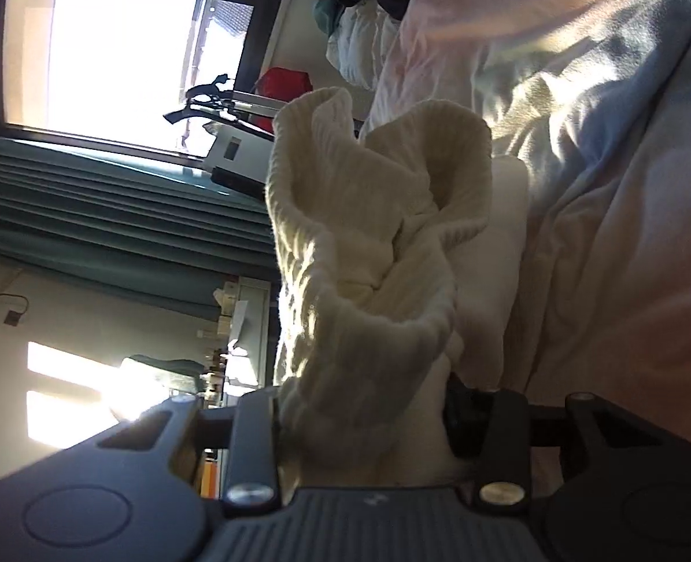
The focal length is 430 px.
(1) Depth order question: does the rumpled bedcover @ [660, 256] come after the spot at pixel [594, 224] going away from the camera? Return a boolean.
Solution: false
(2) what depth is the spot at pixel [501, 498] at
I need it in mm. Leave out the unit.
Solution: 56
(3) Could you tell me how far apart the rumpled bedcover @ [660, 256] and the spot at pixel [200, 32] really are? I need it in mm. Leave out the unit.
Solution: 1829
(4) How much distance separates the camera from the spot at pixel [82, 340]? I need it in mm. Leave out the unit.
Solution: 1877
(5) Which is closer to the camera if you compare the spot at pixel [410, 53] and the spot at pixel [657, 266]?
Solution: spot at pixel [657, 266]
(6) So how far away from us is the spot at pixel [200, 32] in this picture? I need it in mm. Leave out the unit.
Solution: 1488
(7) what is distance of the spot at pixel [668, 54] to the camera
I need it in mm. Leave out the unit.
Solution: 153
